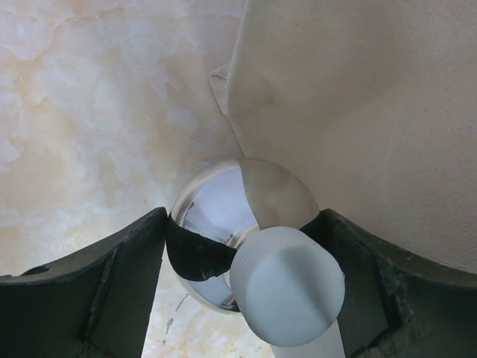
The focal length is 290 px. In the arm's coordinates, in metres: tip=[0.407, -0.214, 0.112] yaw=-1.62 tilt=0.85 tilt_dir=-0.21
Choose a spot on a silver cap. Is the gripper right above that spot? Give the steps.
Silver cap: at (287, 283)
Going straight down, the gripper lands at: (244, 216)
Offset right in the image ~ 0.000 m
Offset up in the image ~ -0.008 m
Image right, in the arm's axes = (cos(yaw), sin(yaw)) = (cos(-1.62), sin(-1.62)) = (-0.049, -0.999)
Image up, in the arm's axes = (-sin(yaw), cos(yaw)) = (0.999, -0.049)
Move = offset right * image right + offset up * image up = 0.000 * (-0.049, -0.999) + (-0.008) * (0.999, -0.049) = (-0.008, 0.000) m
Target = tip + move = (0.407, -0.214) + (-0.008, 0.000) = (0.399, -0.214) m
Length of the move = sqrt((-0.008)**2 + 0.000**2) = 0.008 m
Lined up (within 0.02 m)? 0.008 < 0.02, so yes
